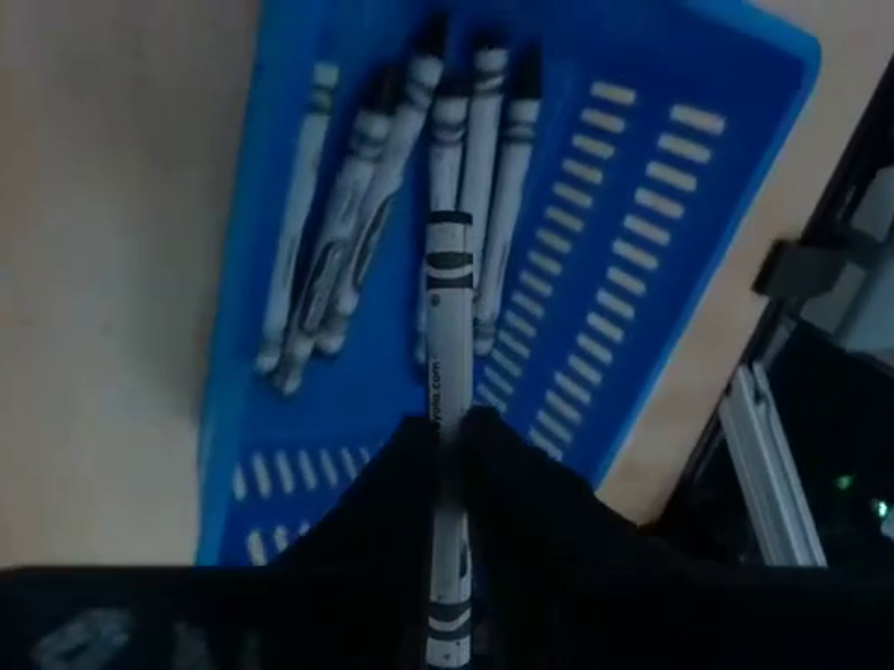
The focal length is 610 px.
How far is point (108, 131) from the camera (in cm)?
12.6
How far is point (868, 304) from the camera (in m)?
0.287
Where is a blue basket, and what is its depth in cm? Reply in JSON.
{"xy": [678, 75], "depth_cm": 14.0}
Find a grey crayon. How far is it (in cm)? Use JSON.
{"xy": [371, 123], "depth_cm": 14.3}
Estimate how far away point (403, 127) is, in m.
0.147
